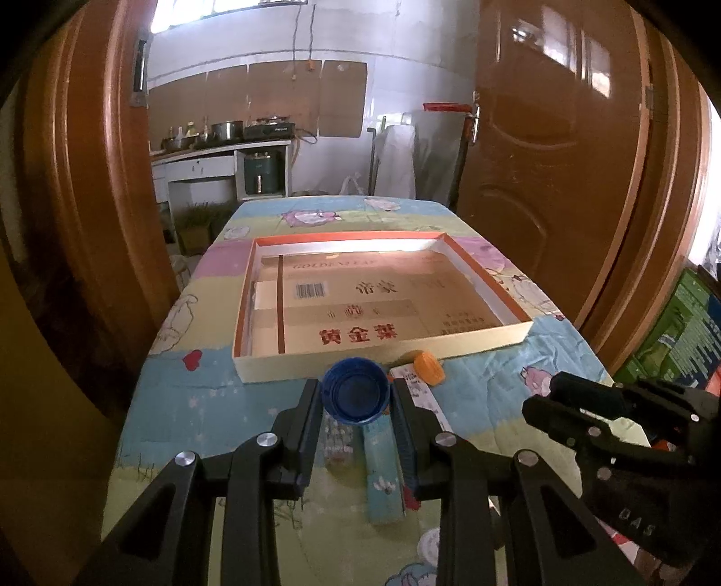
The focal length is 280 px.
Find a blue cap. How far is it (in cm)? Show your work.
Location: (356, 387)
Edge pixels: (321, 391), (390, 391)
Apparent span = 390 - 321 = 69 px
Real span ≈ 2.9 cm
Depth = focal length * real span / apparent span = 280 * 2.9 / 69 = 11.8 cm
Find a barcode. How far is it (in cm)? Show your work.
Location: (304, 290)
Edge pixels: (295, 291), (324, 290)
Apparent span = sqrt((324 - 295)^2 + (291 - 290)^2) = 29 px
Real span ≈ 3.4 cm
Depth = focal length * real span / apparent span = 280 * 3.4 / 29 = 32.8 cm
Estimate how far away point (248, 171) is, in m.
1.517
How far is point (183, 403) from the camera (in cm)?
19.0
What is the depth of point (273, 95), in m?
1.504
